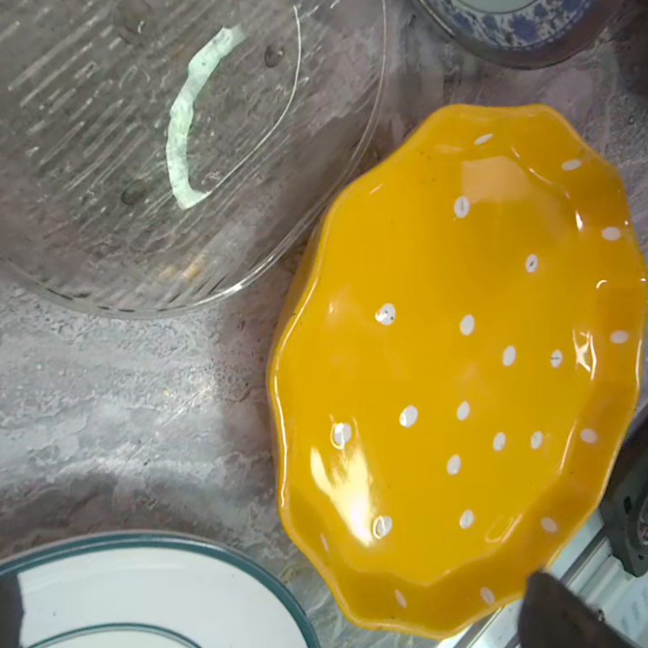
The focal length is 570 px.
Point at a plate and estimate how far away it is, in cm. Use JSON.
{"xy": [453, 378], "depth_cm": 23.3}
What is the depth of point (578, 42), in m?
0.228
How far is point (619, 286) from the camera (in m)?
0.263
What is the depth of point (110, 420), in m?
0.177
